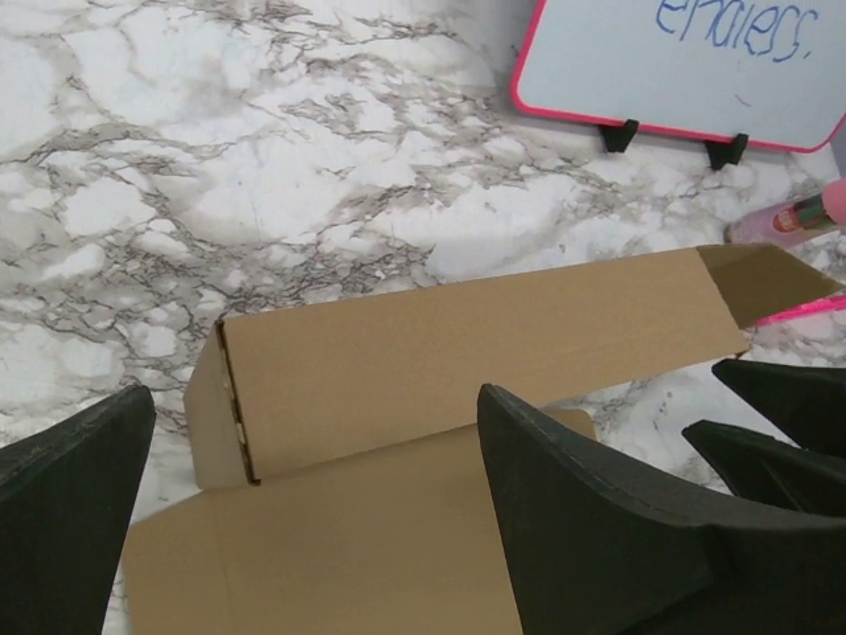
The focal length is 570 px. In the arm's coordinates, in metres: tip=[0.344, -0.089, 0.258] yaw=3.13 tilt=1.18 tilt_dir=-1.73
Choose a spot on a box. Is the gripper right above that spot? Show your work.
Box: at (333, 539)
Where the gripper would land: (261, 422)
Offset right in the picture ≈ 0.093 m
Offset up in the picture ≈ -0.054 m
Picture right, in the arm's axes = (cos(yaw), sin(yaw)) = (cos(3.13), sin(3.13)) = (-1.000, 0.012)
Picture up, in the arm's axes = (-sin(yaw), cos(yaw)) = (-0.012, -1.000)
Move = offset right × picture right + offset up × picture up = 0.093 × (-1.000, 0.012) + (-0.054) × (-0.012, -1.000) = (-0.092, 0.055) m
Goal = tip + move = (0.344, -0.089) + (-0.092, 0.055) = (0.252, -0.034) m
Length of the move = √((-0.092)² + 0.055²) = 0.107 m
Lined up (within 0.02 m)? 0.107 ≥ 0.02, so no
